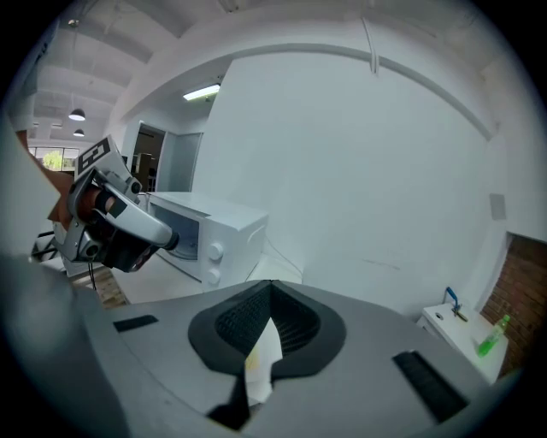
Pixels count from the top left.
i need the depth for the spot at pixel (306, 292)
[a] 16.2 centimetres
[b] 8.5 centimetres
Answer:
b
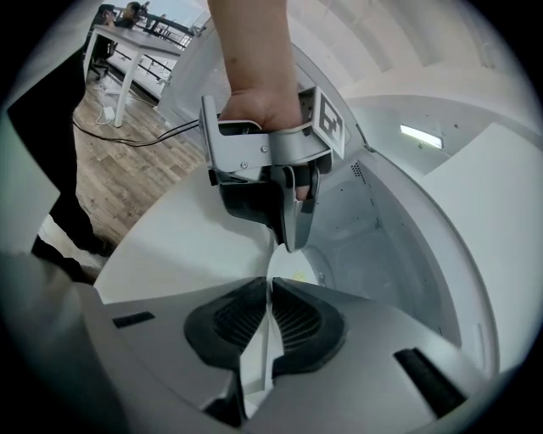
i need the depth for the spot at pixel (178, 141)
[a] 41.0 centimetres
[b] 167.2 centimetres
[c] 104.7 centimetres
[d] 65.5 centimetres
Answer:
c
